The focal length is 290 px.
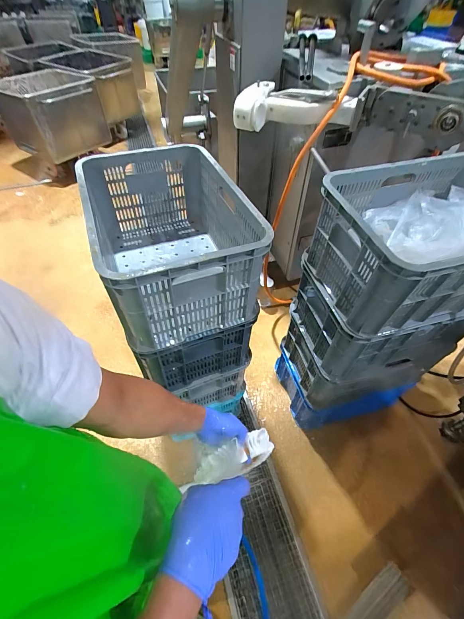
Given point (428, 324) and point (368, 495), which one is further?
point (368, 495)

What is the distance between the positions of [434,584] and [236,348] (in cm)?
81.7

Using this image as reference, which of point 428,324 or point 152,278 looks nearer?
point 152,278

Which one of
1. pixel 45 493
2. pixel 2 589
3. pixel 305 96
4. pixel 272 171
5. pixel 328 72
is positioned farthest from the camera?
pixel 272 171

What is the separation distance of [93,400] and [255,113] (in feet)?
3.037

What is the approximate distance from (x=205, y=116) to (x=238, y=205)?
2037 mm

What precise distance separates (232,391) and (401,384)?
0.671 m

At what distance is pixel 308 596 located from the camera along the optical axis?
100.3 centimetres

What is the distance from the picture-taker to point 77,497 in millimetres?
258

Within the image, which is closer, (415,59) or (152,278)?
(152,278)

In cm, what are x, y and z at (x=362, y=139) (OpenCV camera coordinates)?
(52.7, -68.2, 116.3)

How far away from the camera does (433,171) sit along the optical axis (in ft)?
2.799

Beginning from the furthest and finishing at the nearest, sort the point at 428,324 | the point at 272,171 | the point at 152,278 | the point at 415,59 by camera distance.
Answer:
the point at 272,171
the point at 415,59
the point at 428,324
the point at 152,278

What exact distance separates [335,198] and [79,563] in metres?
0.768

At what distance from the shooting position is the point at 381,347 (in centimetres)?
85.0

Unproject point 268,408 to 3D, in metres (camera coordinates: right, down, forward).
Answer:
(0.181, 0.486, 1.420)

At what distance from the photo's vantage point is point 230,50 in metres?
1.191

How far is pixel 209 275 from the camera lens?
599mm

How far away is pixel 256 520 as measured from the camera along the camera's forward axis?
1141mm

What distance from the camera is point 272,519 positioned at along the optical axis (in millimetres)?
1137

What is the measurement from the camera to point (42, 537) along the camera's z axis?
0.219 meters

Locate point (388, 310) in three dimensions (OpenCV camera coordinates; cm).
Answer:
(36.1, 0.3, 66.5)

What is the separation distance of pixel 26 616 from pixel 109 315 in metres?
1.767
